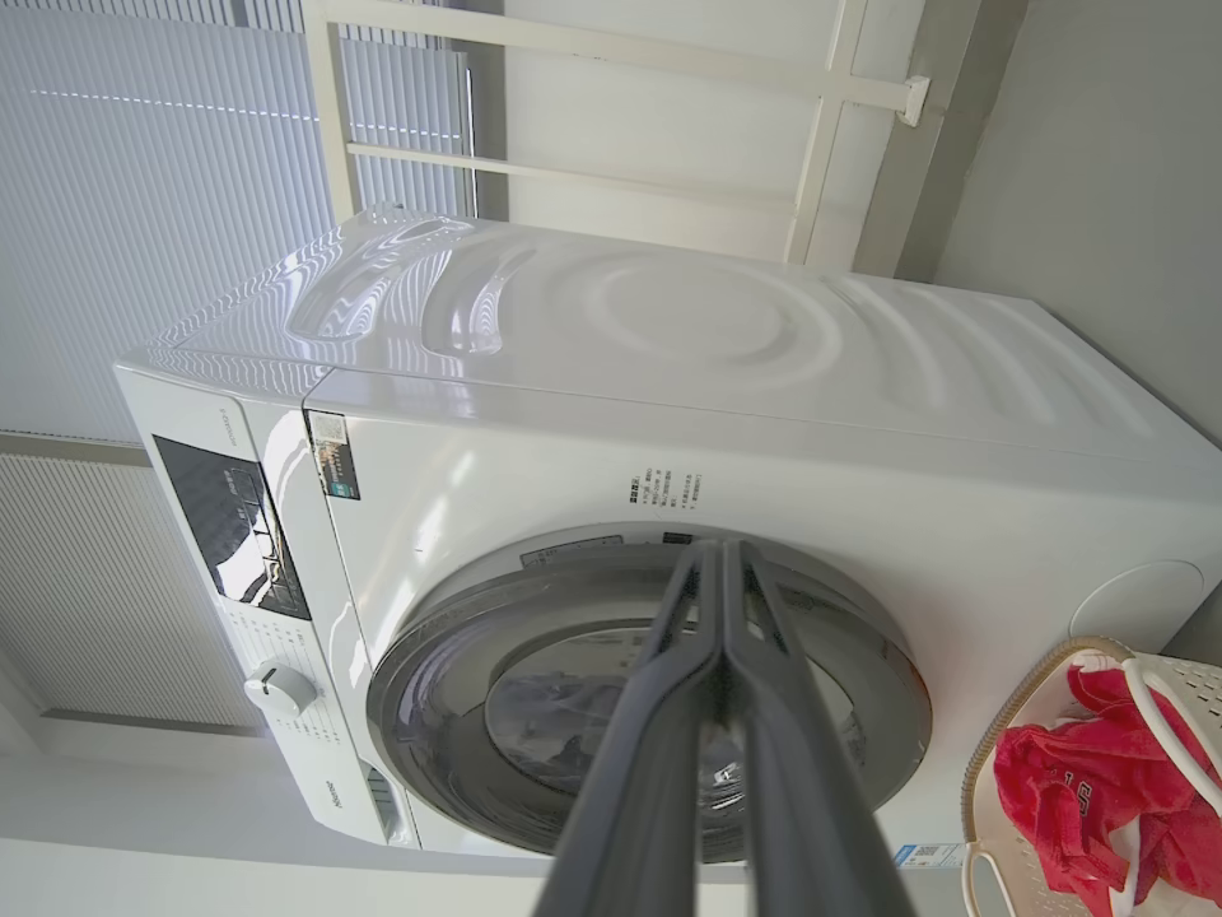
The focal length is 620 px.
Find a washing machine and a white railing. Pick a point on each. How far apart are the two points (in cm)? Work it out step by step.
Washing machine: pixel (484, 405), depth ~ 44.4 cm
White railing: pixel (830, 80), depth ~ 114.8 cm
Offset across the image ~ 82.3 cm
Depth offset = 114.8 - 44.4 = 70.4 cm
Distance = sqrt(offset across the image**2 + depth offset**2) = sqrt(82.3**2 + 70.4**2) = 108.3 cm
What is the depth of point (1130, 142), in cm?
71.2
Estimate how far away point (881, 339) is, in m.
0.644
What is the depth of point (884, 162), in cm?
128.7
